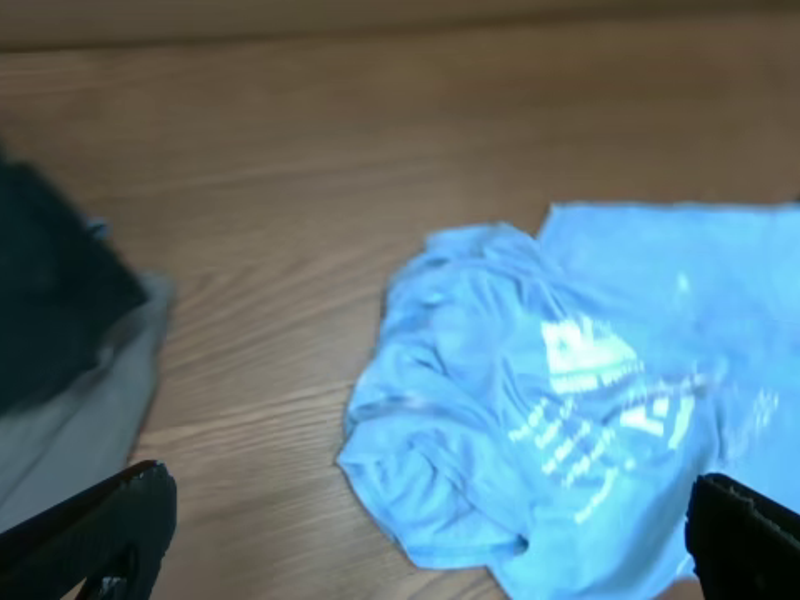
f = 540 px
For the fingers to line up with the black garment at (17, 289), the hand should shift 23.9 cm left.
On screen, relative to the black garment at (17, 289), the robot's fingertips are lower.
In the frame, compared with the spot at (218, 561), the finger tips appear higher.
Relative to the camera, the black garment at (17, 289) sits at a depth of 30.7 cm.
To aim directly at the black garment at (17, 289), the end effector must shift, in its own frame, down.
